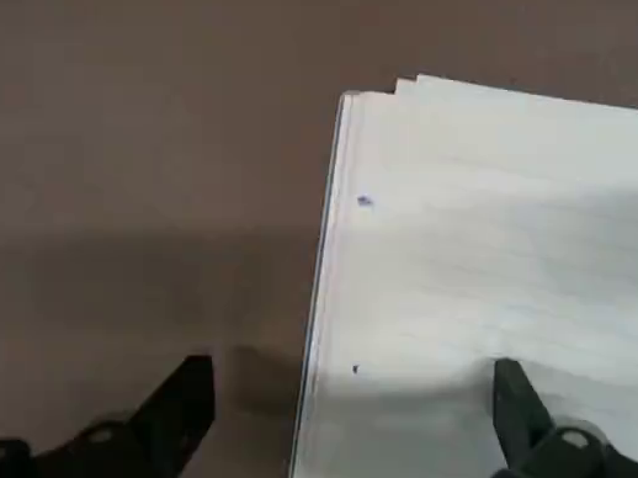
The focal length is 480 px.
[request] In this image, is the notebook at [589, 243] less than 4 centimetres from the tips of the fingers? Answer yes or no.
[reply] no
